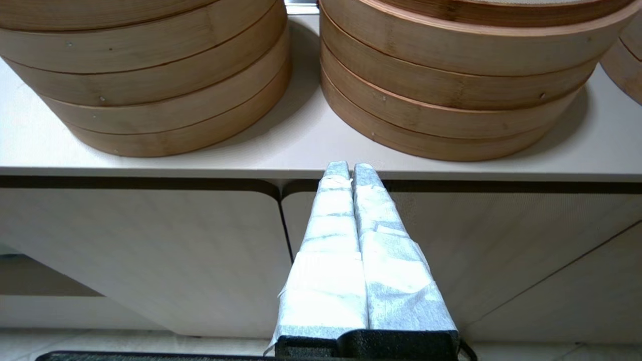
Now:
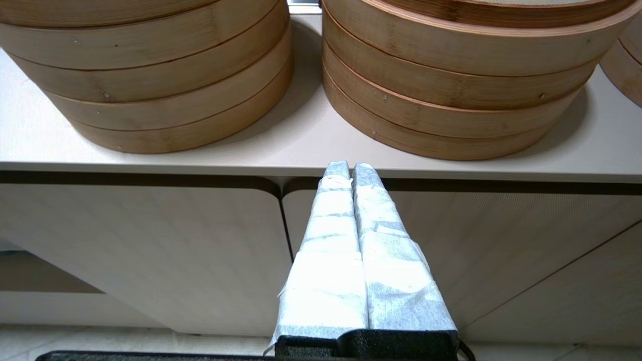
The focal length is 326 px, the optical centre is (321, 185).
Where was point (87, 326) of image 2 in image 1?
[87, 329]
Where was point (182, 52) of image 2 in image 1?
[178, 55]
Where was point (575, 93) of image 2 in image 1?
[575, 92]
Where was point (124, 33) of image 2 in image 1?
[118, 36]
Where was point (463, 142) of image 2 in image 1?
[463, 143]
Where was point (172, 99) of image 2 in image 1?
[168, 102]
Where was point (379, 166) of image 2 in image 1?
[378, 168]
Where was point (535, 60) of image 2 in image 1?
[535, 60]
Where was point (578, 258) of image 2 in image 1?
[579, 258]
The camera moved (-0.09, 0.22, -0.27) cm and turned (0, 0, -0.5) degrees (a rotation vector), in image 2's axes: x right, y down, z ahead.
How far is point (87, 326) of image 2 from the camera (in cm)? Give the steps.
Same point in image 1: (87, 329)
Lens distortion: small
With the camera's turn undone = (87, 329) rotated by (0, 0, 0.5) degrees = (86, 327)
Disparity in x = 86 - 87 = -1 px, too small to triangulate
Estimated depth ≈ 126.8 cm
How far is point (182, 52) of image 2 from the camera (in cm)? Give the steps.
Same point in image 1: (178, 55)
Lens distortion: small
With the camera's turn undone = (178, 55) rotated by (0, 0, 0.5) degrees = (179, 54)
Disparity in x = 179 - 182 = -3 px, too small to triangulate
Estimated depth ≈ 25.6 cm
